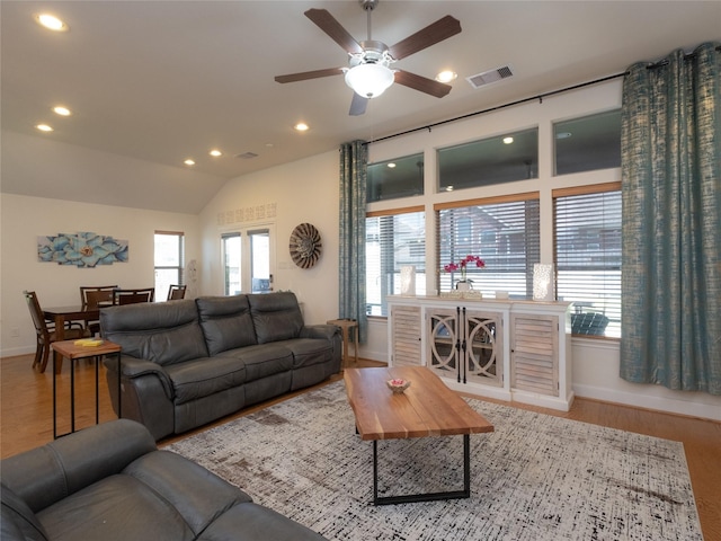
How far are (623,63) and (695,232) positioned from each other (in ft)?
5.25

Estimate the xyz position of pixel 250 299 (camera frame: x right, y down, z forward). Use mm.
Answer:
(-1288, 337, 4168)

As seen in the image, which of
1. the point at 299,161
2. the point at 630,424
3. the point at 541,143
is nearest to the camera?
the point at 630,424

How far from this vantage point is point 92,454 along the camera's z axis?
4.69 ft

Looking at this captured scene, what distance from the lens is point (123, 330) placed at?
10.0 ft

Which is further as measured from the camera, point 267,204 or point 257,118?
point 267,204

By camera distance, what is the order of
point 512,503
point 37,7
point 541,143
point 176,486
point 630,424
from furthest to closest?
point 541,143, point 630,424, point 37,7, point 512,503, point 176,486

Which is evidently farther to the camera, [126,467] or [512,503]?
[512,503]

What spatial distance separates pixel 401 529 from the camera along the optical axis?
68.1 inches

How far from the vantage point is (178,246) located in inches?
301

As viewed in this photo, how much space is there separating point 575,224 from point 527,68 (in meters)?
1.58

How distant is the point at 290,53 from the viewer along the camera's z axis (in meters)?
2.93

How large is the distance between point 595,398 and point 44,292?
7769 millimetres

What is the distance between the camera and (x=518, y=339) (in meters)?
3.44

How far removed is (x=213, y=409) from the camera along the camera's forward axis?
2.93 metres

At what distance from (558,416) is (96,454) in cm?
324

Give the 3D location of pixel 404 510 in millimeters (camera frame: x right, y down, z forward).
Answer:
(234, 1259, 1870)

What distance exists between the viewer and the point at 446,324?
12.4 feet

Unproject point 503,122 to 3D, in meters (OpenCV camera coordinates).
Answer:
(1.59, -1.65, 3.96)

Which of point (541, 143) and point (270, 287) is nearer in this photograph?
point (541, 143)

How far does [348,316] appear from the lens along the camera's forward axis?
5.05 m

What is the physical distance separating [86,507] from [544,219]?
13.2 ft

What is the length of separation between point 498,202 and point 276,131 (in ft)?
9.56
